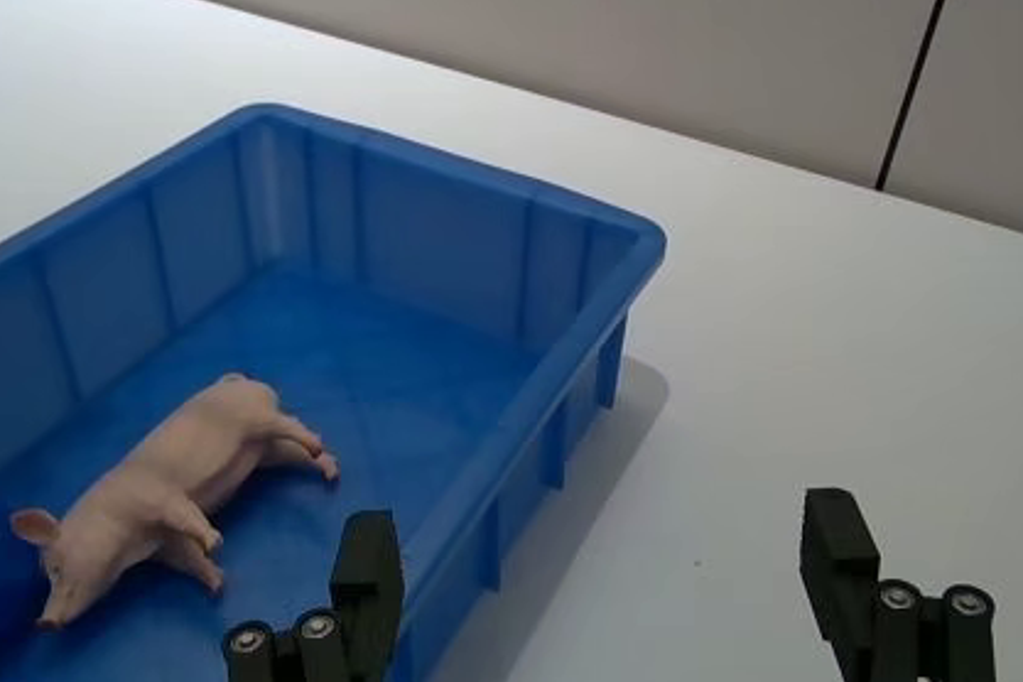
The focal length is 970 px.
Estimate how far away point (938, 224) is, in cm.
49.7
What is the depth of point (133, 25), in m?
0.584
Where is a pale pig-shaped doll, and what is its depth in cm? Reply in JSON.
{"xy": [148, 506], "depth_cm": 27.3}
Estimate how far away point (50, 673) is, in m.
0.258
